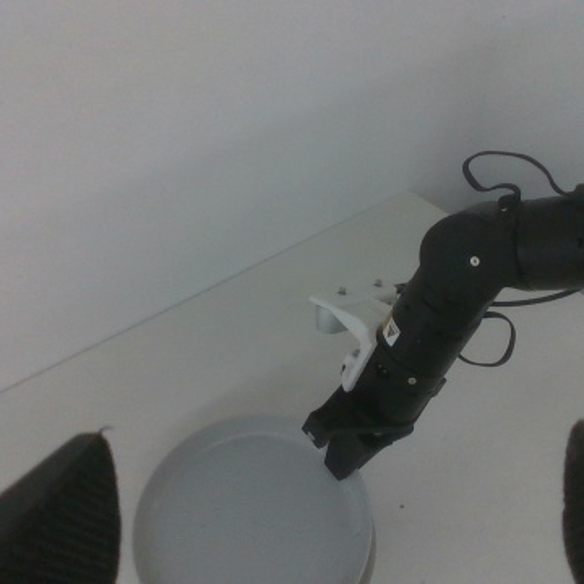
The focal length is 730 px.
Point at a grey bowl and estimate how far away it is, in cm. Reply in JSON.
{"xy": [252, 519], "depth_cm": 62.0}
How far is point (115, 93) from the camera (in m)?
0.630
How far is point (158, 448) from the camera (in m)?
0.677
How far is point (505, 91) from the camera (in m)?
0.998
